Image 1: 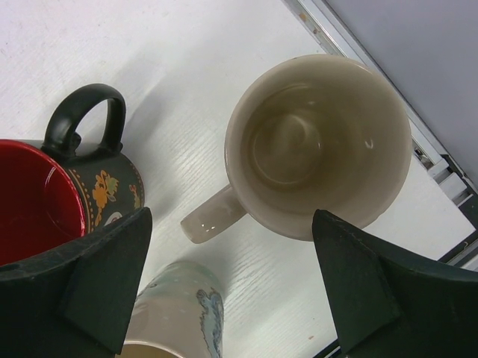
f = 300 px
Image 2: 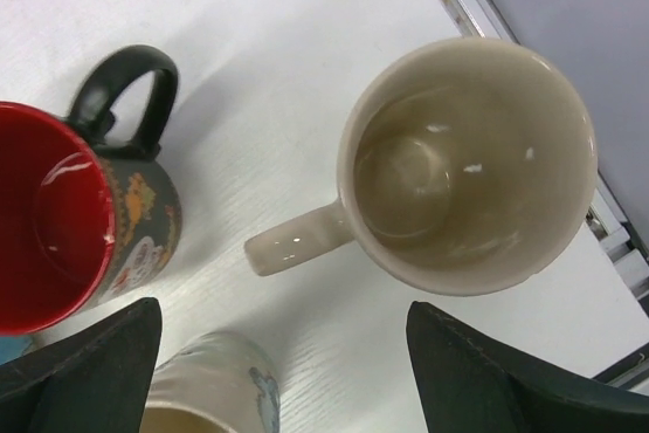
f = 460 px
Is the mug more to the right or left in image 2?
right
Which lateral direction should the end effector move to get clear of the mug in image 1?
left
